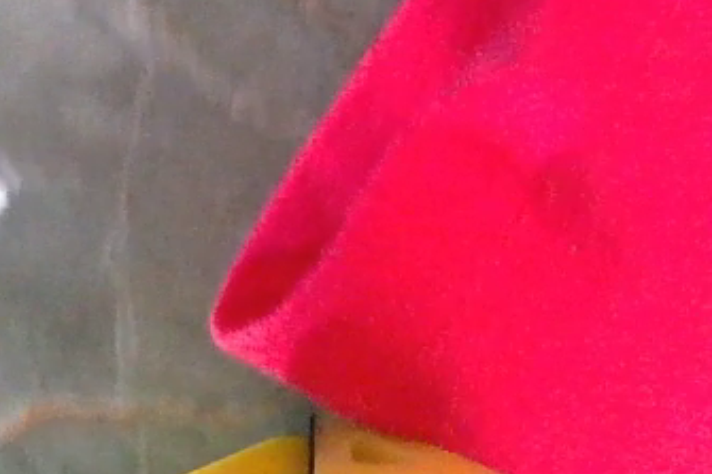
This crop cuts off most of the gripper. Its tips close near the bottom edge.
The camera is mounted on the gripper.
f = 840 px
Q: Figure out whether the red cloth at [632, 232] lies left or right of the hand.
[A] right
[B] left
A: A
